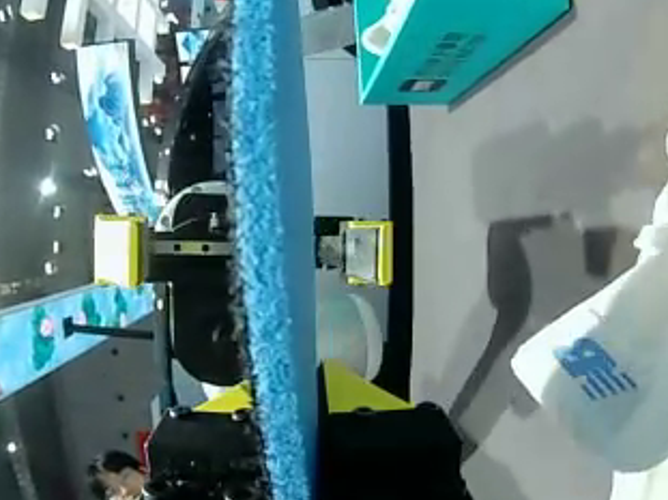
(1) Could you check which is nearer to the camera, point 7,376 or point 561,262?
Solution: point 561,262
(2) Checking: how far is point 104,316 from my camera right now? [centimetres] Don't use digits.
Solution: seven hundred nine centimetres
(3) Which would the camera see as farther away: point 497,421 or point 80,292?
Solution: point 80,292
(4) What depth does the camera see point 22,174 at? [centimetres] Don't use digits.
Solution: five hundred thirty-eight centimetres
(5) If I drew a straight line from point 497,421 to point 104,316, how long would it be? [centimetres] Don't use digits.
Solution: seven hundred eighty-three centimetres
